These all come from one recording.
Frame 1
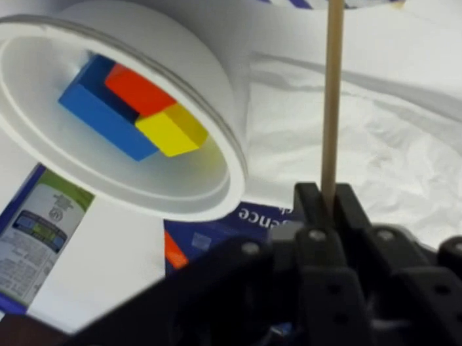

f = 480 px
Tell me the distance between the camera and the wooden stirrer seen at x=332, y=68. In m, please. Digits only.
0.149
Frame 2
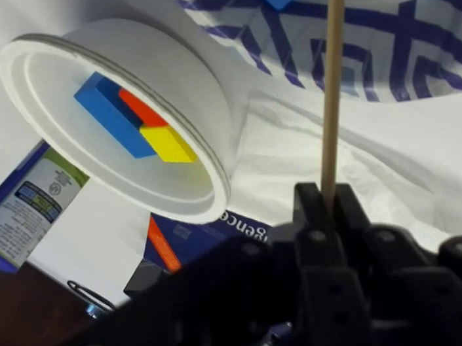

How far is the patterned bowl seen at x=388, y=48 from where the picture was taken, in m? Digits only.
0.189
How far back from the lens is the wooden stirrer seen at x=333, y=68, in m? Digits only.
0.149
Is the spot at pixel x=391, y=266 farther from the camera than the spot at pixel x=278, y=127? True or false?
False.
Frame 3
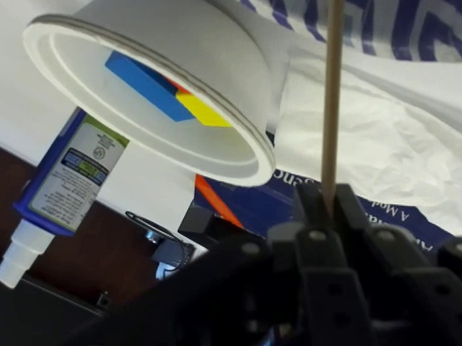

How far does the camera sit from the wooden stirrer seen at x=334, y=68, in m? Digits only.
0.148
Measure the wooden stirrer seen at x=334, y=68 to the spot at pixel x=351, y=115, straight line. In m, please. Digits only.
0.131
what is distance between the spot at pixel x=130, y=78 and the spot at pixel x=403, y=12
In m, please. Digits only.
0.179
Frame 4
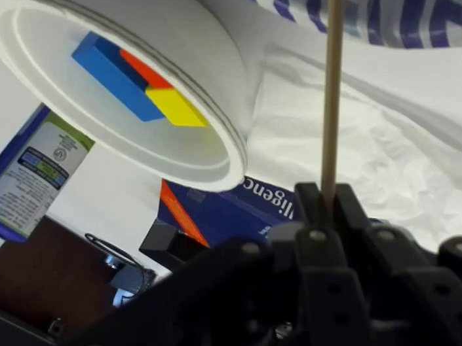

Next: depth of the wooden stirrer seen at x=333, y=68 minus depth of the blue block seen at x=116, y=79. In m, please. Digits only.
-0.134
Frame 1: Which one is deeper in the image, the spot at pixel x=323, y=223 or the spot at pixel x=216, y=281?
spot at pixel x=323, y=223
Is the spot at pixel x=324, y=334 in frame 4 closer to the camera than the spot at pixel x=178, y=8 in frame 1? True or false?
True.
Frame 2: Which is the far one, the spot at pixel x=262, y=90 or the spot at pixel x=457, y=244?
spot at pixel x=262, y=90
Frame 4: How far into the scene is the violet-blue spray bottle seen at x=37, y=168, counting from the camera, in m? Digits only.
0.346
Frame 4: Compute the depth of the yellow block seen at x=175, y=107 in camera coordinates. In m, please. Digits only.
0.272
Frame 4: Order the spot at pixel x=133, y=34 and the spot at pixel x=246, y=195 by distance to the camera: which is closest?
spot at pixel x=133, y=34
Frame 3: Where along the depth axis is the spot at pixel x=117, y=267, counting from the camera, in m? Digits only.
1.593
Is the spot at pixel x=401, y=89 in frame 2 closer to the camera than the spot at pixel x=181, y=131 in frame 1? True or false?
True.
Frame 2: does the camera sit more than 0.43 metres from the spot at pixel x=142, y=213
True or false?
True.
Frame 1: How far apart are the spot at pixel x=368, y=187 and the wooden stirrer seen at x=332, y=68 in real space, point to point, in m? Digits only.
0.143
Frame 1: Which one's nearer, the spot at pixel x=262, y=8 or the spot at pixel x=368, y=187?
spot at pixel x=262, y=8
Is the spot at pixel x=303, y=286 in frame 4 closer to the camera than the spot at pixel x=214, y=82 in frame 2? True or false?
True.
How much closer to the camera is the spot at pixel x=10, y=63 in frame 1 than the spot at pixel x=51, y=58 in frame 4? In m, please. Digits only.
0.038
